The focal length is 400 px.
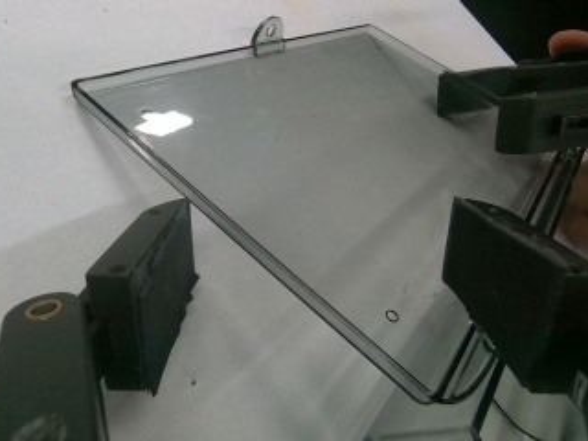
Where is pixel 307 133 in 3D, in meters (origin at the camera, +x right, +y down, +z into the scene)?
(0.006, -0.036, 0.166)

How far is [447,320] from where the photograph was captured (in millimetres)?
151

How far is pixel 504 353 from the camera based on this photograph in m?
0.077

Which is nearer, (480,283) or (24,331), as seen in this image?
(24,331)

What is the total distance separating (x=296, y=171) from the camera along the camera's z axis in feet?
0.496

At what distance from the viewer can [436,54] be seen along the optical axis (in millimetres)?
282

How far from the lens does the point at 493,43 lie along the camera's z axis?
1.222 feet

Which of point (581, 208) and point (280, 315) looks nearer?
point (280, 315)

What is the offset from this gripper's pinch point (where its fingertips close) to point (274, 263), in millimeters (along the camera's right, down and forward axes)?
(-12, 12, 14)

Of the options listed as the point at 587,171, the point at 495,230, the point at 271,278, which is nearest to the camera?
the point at 495,230

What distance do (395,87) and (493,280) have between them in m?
0.171

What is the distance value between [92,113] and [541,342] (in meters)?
0.124

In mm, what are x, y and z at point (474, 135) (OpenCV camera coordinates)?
(111, -52, 248)

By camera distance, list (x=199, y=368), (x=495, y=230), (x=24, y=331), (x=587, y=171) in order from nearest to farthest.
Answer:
(x=24, y=331) → (x=495, y=230) → (x=199, y=368) → (x=587, y=171)

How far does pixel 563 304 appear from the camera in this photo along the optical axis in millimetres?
65

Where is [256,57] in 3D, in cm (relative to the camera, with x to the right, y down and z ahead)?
(-1.6, -7.1, 17.3)

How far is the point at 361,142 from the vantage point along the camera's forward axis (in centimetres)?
18.3

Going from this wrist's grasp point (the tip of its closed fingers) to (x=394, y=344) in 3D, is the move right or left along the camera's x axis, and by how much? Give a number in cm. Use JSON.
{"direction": "right", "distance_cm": 2.7}

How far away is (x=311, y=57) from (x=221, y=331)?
144mm

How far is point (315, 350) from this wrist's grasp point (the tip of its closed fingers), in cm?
3.7

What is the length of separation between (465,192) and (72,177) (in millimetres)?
179

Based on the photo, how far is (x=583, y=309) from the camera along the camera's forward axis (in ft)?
0.215

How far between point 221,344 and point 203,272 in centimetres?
2.0

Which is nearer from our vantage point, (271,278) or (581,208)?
(271,278)

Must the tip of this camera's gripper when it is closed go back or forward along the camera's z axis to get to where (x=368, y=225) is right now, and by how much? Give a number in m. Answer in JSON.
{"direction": "forward", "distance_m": 0.046}

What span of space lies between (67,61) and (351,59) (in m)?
0.144

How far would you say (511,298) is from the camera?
0.247 feet
